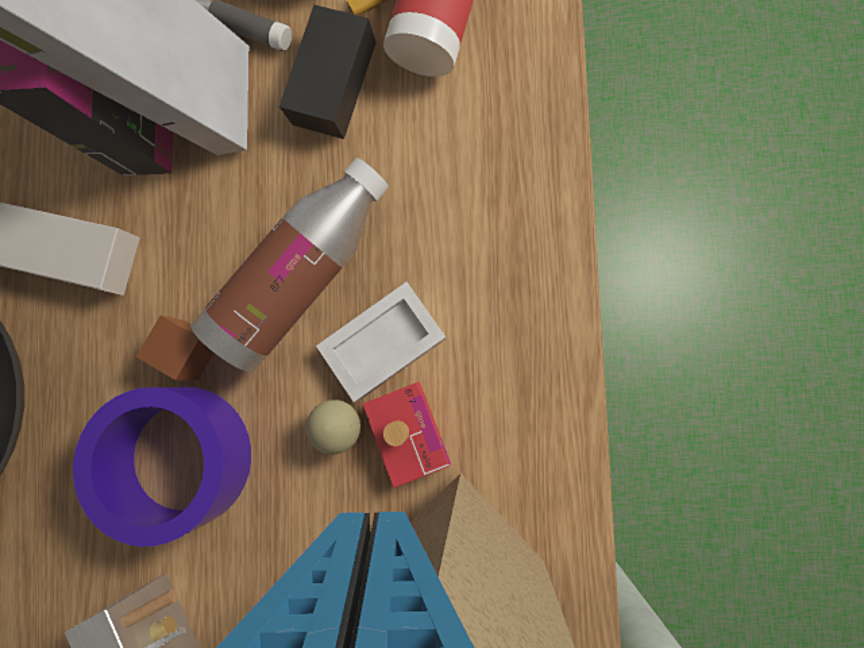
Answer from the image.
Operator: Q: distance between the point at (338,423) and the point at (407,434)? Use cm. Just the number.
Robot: 4.6
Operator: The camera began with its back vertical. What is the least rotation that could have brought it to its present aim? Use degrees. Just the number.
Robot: 83
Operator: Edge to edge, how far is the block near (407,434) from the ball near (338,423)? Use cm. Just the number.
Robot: 0.6
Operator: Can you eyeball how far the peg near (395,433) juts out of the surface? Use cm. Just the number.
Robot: 1.2
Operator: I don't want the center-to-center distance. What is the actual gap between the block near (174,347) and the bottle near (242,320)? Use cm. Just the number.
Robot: 0.4
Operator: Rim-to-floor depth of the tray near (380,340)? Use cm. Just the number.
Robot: 0.8
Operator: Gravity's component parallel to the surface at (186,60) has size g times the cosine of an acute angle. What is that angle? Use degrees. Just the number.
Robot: 15
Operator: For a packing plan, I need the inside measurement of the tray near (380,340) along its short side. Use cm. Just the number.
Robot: 3.1
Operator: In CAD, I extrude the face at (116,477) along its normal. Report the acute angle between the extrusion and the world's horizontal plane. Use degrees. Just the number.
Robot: 0
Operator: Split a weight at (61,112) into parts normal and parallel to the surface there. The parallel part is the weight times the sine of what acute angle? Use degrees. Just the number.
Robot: 90
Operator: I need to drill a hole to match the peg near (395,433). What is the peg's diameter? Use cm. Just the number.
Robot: 1.6
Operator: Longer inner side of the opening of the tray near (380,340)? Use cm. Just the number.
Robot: 6.1
